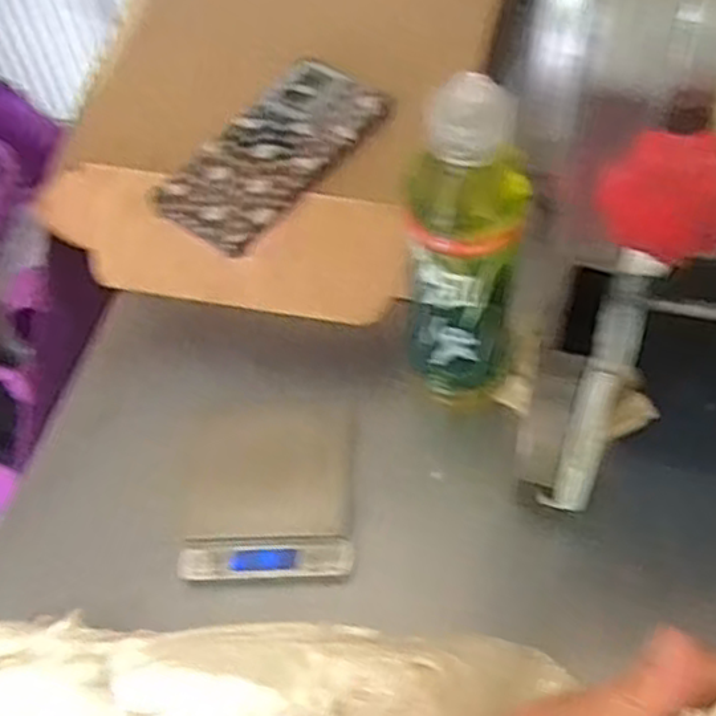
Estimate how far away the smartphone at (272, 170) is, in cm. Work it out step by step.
Opposite edges: (186, 231), (352, 78)
Real size across the line of sight: about 15.2 cm
Size in pixels = sqrt((352 - 186)^2 + (231 - 78)^2) = 226 px
Focal length: about 890 px
Distance = focal length * real size / size in pixels = 890 * 15.2 / 226 = 59.9 cm
